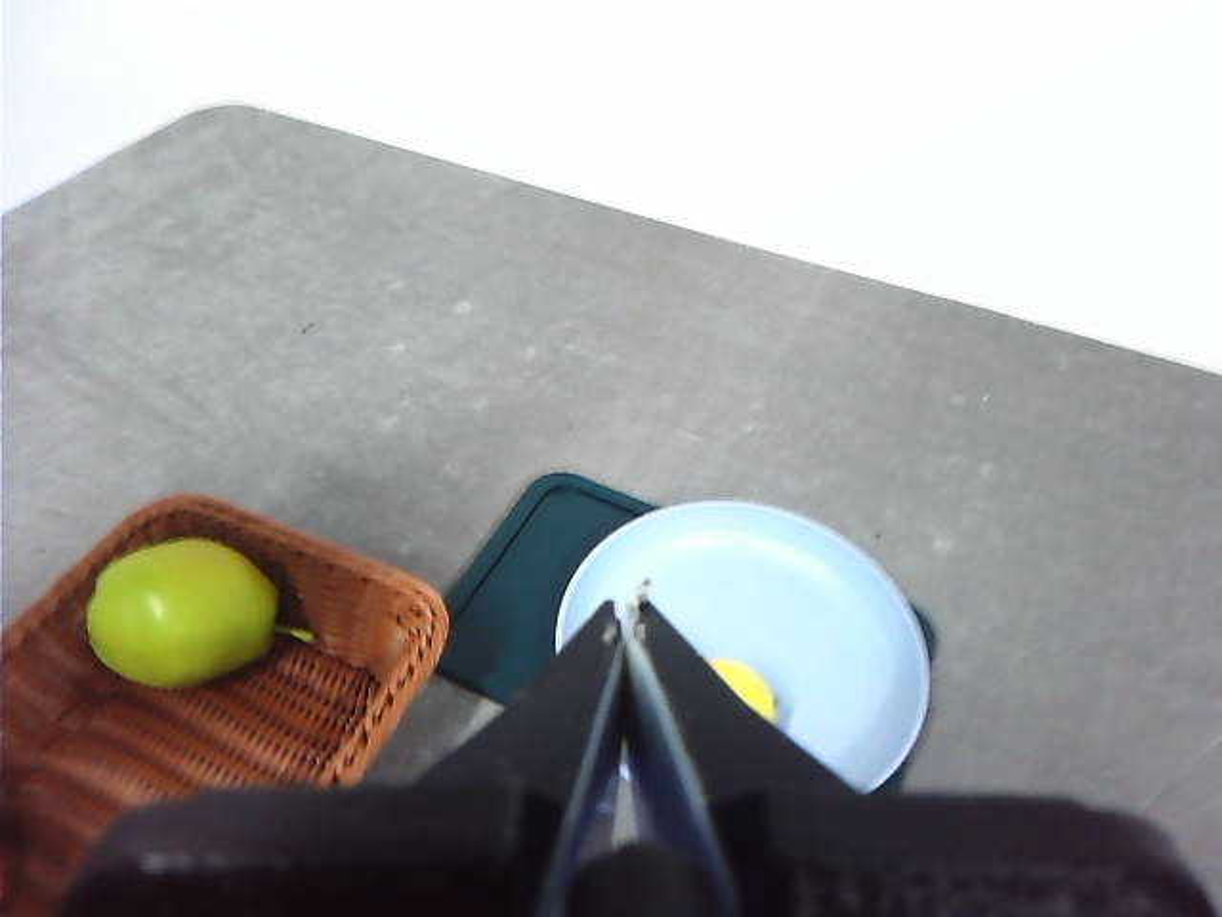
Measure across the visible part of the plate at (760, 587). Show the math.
Physical size ≈ 19.3 cm
Opposite edges: (599, 544), (926, 697)
Size in the image = √((926 − 599)² + (697 − 544)²) = 361 px
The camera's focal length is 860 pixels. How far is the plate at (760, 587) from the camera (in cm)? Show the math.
Distance = focal length × physical size ÷ size in the image = 860 × 19.3 ÷ 361 = 46.0 cm
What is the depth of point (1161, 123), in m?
0.591
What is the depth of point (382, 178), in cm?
83.1
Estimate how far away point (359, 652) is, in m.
0.460
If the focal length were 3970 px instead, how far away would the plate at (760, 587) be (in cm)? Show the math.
Distance = focal length × physical size ÷ size in the image = 3970 × 19.3 ÷ 361 = 212.2 cm
